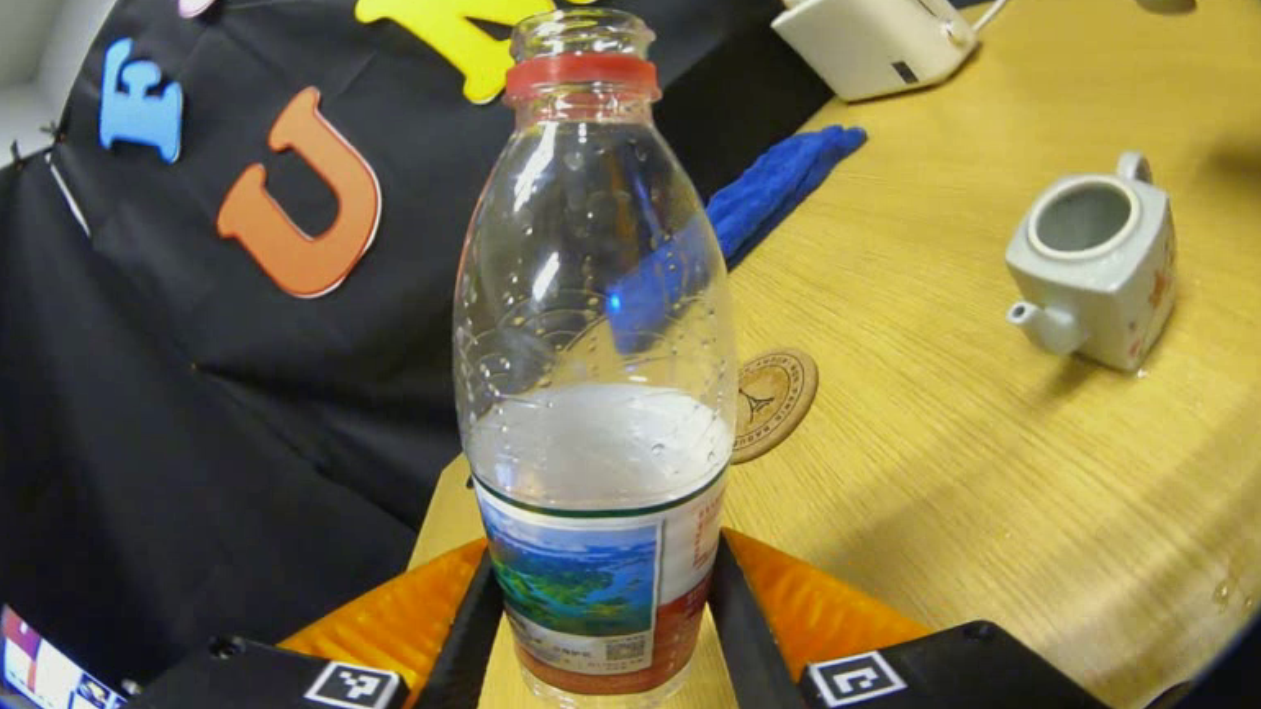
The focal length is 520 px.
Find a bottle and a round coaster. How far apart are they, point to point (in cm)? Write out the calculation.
Bottle: at (593, 338), depth ~ 9.3 cm
Round coaster: at (777, 383), depth ~ 30.2 cm
Offset across the image ~ 11.0 cm
Depth offset = 30.2 - 9.3 = 20.9 cm
Straight-line distance = sqrt(offset across the image**2 + depth offset**2) = sqrt(11.0**2 + 20.9**2) = 23.6 cm
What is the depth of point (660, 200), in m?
0.097
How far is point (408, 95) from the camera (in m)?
0.565
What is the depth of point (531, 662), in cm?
12.1
